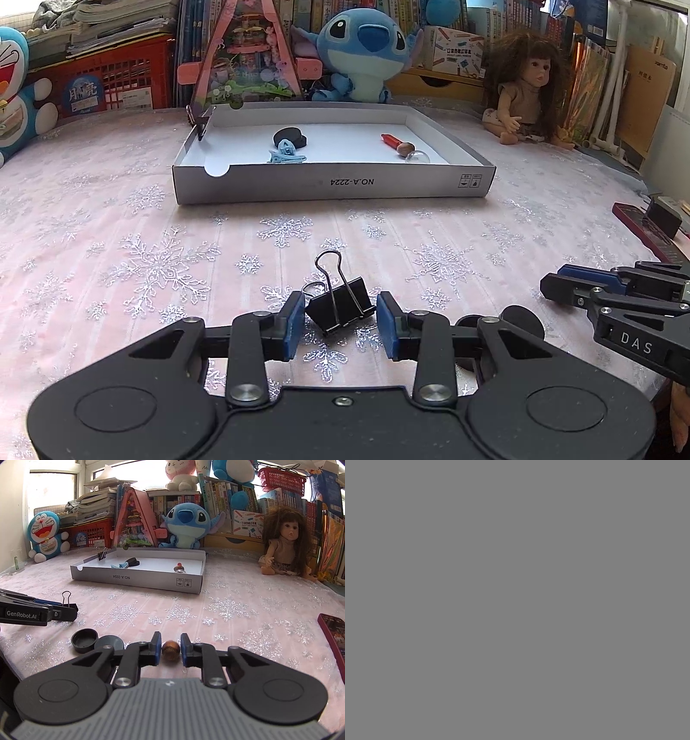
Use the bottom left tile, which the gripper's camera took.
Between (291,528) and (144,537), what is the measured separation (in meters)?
0.49

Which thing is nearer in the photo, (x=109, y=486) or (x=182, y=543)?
(x=182, y=543)

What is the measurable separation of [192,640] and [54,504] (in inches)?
39.56

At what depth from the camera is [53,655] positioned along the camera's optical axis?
5.59 inches

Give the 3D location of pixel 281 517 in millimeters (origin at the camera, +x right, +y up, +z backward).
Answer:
(335, 241, -356)

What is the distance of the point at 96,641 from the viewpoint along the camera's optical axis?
15.8 centimetres

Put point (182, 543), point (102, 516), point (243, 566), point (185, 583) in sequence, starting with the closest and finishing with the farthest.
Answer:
1. point (185, 583)
2. point (243, 566)
3. point (182, 543)
4. point (102, 516)

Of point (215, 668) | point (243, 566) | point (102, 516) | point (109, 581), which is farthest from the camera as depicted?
point (102, 516)

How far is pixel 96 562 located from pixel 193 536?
30.4 cm

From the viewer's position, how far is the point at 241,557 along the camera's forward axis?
1.689 ft

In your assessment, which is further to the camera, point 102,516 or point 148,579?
point 102,516

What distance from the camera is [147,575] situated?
0.29m

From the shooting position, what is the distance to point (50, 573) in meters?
0.39

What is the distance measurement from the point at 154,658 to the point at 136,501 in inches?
20.09

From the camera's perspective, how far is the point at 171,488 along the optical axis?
1.814 feet

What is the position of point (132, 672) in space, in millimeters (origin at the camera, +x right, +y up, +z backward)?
(-17, -33, -63)

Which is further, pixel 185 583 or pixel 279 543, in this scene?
pixel 279 543

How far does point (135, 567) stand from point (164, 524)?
0.24m

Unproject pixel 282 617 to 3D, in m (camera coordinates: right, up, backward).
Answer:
(0.184, -0.033, -0.217)

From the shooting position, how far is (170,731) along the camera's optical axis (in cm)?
3.3

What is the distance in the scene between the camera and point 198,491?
0.50m

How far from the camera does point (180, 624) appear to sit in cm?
21.1

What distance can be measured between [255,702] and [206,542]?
0.58m
